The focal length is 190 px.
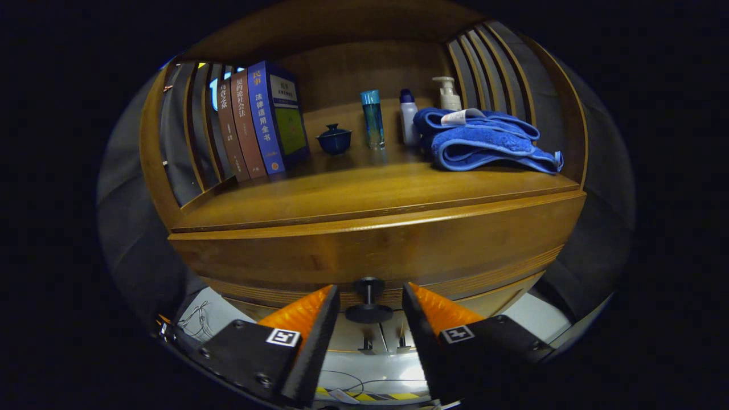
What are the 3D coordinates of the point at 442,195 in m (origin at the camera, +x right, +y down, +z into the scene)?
(0.056, -0.015, 0.135)

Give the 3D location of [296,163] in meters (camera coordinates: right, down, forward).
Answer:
(-0.149, -0.117, 0.353)

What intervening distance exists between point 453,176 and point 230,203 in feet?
0.861

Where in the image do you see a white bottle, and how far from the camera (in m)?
(407,117), 0.307 m

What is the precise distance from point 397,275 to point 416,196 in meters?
0.072

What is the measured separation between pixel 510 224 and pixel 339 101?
1.474 feet

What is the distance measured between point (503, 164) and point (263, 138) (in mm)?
371

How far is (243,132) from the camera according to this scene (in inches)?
9.88

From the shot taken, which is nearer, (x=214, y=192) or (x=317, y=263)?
(x=317, y=263)

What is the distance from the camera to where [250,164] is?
288 mm

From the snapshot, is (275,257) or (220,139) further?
(220,139)

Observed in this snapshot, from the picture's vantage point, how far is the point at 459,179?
0.523 ft

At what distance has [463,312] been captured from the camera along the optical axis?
0.082 m

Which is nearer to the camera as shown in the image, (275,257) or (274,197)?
(275,257)

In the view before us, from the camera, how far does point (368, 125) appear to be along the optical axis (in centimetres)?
33.3

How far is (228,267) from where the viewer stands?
14.3 centimetres

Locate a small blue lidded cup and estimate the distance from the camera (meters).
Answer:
[334, 139], 0.317 meters

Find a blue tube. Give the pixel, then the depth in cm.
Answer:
(373, 119), 32.0 cm

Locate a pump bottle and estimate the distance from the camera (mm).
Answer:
(447, 94), 292 mm

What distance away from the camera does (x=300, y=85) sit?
34.0 centimetres

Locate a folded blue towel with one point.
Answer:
[484, 142]

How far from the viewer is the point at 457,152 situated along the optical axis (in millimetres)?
178
